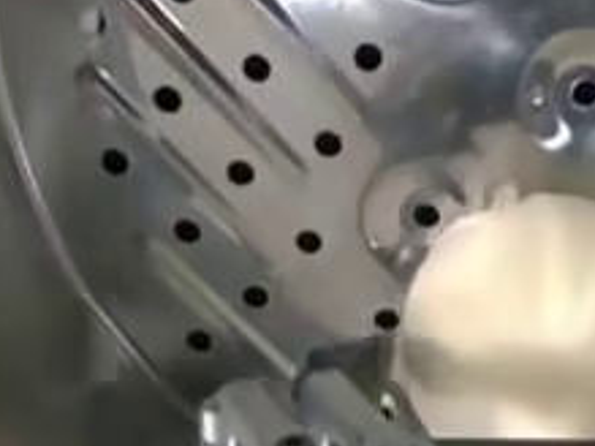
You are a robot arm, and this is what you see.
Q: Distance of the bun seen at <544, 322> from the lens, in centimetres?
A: Approximately 21.4 centimetres
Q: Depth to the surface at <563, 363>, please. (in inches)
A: Approximately 8.3 inches
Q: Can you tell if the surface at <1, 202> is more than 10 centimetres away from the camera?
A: Yes
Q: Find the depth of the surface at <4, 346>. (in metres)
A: Approximately 0.222 metres
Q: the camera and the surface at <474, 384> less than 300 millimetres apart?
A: Yes
